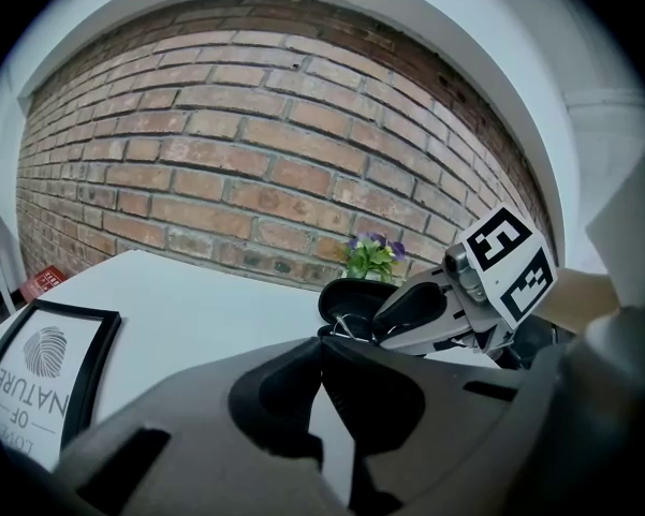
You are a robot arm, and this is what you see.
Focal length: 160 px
Q1. How big is the depth gap between pixel (249, 181) and pixel (452, 323)? Measure in cm. Digits only.
A1. 13.5

Q2. How big is the depth gap between pixel (383, 168) and the case at (351, 299)? Measure in cm. Digits only.
A2. 5.9

Q3. How big is the depth gap between pixel (419, 172) and pixel (174, 193)? Measure in cm. Digits only.
A3. 7.0

Q4. Say the depth of pixel (218, 268). Measure in cm. Digits only.
A4. 29.5

Q5. Report the depth value at pixel (406, 207). Measure in cm. Digits only.
A5. 32.4

